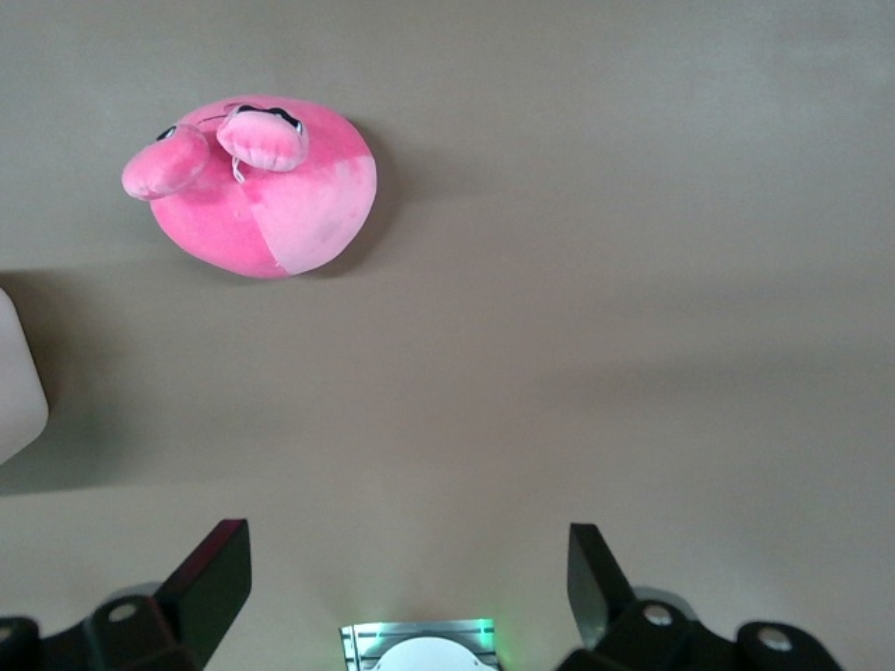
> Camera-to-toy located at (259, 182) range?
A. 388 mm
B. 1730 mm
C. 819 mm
A.
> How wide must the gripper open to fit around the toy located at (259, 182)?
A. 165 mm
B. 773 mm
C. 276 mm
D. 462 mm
A.
